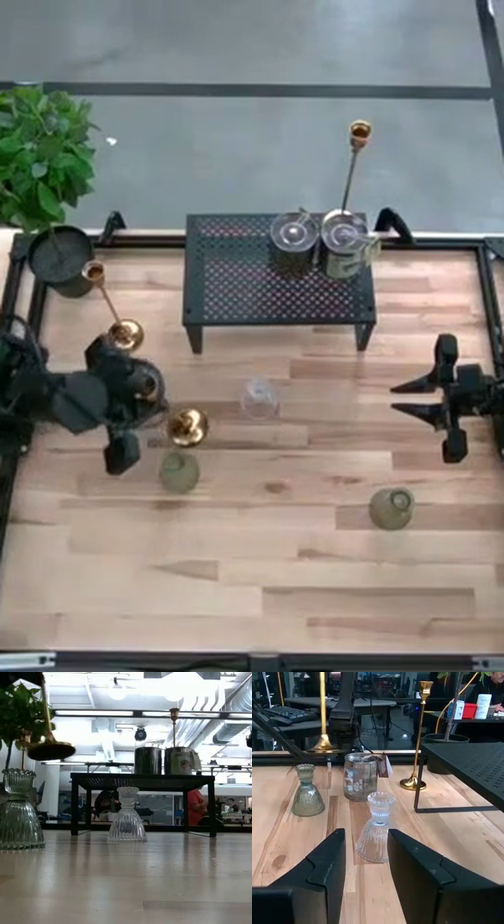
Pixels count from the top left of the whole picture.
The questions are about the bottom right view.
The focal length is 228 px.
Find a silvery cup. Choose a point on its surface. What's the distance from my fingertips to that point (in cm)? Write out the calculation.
Where the fingertips would meet: pixel (369, 837), depth ≈ 10.9 cm
Silvery cup: pixel (361, 777), depth ≈ 48.6 cm
Ahead = object depth − fingertip depth = 48.6 − 10.9 = 37.7 cm
Right of the fingertips ≈ 1.7 cm
Down from the fingertips ≈ -6.4 cm
Straight-line distance = √(ahead² + right² + down²) = √(37.7² + 1.7² + (-6.4)²) = 38.3 cm
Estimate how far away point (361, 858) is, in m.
0.343
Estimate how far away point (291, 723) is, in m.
1.047
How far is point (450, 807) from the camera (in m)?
0.488
